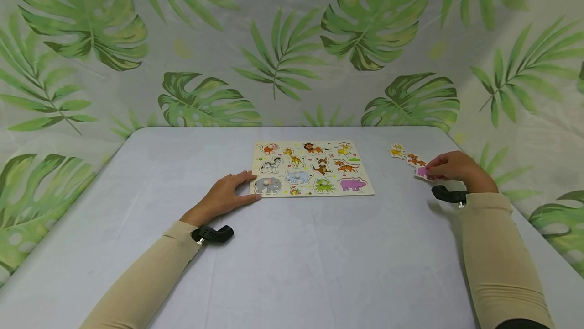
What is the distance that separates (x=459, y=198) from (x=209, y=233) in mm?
485

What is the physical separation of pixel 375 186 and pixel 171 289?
47.1 centimetres

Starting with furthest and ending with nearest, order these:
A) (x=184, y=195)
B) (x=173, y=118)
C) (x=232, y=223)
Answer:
(x=173, y=118) > (x=184, y=195) > (x=232, y=223)

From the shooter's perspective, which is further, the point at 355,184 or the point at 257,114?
the point at 257,114

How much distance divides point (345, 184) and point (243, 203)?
0.249 m

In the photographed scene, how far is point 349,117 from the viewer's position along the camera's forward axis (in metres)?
0.708

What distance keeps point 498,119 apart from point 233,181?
0.668 m

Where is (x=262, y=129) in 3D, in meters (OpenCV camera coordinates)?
(-0.084, -0.132, 0.723)

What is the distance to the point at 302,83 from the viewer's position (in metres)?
0.600

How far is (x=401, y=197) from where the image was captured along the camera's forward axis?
20.43 inches

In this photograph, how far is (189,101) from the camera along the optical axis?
2.106 feet

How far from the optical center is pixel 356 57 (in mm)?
565

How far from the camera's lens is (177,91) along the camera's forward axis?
0.619 metres

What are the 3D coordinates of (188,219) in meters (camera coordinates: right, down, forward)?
(-0.183, 0.109, 0.405)

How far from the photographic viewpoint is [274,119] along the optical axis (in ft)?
2.326

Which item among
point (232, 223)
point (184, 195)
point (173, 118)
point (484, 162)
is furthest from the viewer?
point (173, 118)

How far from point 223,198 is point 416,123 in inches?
26.29

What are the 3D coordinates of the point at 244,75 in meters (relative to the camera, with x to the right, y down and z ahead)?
(-0.115, -0.265, 0.581)

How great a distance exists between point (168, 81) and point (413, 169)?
2.332ft

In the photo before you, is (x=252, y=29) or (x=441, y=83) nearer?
(x=252, y=29)

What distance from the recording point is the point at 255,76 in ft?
1.916

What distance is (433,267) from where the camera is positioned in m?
0.399
